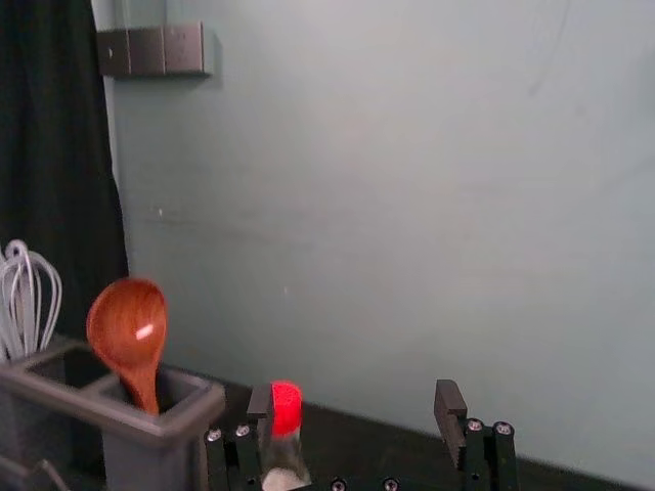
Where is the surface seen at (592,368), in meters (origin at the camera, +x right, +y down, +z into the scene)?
(0.472, 0.218, 0.712)

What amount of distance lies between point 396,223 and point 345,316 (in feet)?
0.751

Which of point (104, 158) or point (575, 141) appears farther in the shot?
point (104, 158)

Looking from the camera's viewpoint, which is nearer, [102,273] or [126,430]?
[126,430]

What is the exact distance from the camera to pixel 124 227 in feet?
3.223

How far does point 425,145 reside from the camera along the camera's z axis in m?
0.709

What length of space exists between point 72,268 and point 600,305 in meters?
1.091

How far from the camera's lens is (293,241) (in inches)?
33.14

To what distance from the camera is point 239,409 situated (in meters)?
0.527

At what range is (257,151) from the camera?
2.677 feet

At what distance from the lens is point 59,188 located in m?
0.867

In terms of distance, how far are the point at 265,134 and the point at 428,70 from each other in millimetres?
327

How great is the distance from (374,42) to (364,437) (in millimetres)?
622

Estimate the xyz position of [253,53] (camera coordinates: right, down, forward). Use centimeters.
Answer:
(-14.1, -37.0, 76.8)

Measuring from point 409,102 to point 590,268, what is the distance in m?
0.414

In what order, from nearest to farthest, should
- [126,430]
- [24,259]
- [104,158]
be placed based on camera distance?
[126,430], [24,259], [104,158]

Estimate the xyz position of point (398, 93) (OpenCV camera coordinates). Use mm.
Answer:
(125, -267, 701)

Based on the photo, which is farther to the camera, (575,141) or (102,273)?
(102,273)

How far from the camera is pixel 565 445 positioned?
0.764 meters

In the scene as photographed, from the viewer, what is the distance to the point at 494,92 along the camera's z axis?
2.140 ft

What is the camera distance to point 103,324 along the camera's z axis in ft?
0.935

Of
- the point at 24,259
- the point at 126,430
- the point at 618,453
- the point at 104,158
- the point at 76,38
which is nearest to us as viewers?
the point at 126,430

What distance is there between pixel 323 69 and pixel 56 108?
566 millimetres
